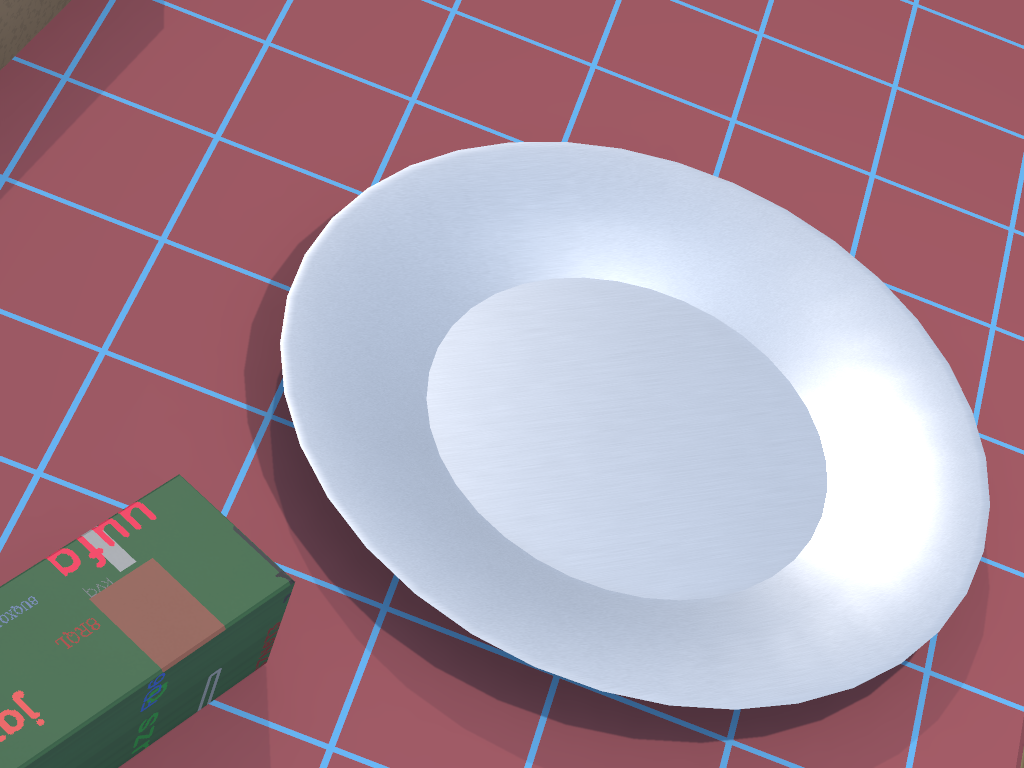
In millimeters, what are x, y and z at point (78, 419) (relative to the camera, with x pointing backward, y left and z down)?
(-790, 123, 10)

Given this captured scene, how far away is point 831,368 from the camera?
87.6 centimetres

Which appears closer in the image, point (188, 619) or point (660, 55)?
point (188, 619)

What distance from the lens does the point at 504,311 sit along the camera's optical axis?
2.820 feet

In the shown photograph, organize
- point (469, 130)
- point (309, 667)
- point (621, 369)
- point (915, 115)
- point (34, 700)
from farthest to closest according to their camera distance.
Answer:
1. point (915, 115)
2. point (469, 130)
3. point (621, 369)
4. point (309, 667)
5. point (34, 700)

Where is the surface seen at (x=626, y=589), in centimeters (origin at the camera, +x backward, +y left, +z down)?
(-79.8, -3.3, 5.9)

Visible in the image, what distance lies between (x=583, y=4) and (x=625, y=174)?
103 mm

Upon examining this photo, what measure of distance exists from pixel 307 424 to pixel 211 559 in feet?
0.26

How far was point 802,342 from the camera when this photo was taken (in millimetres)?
881

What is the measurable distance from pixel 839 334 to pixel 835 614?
0.12m

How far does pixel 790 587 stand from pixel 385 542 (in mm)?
125

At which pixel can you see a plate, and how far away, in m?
[635,425], 0.842 m

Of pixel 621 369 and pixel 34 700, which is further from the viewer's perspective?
pixel 621 369

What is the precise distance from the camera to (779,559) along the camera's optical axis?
82.2 cm

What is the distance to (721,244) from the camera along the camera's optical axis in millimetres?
895

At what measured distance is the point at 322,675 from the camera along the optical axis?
0.75 m

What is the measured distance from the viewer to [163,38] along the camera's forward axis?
0.91 m

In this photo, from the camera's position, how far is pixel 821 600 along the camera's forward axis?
0.81 m
